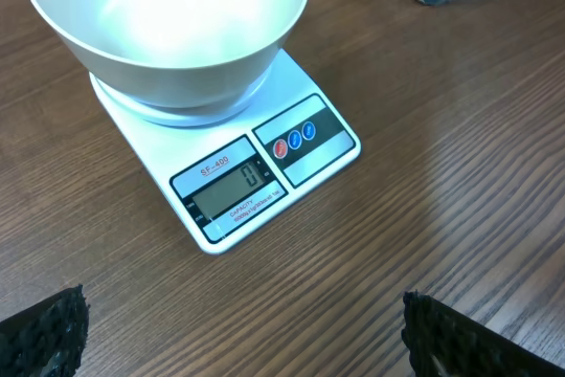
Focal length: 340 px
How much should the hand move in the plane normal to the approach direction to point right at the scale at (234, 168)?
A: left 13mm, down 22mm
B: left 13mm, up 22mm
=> A
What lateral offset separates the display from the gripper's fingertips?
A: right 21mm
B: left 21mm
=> B
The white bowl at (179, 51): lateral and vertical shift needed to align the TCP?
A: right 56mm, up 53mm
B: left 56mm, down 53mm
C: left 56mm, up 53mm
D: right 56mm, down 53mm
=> C
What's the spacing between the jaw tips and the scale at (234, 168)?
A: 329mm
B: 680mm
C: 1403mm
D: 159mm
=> D
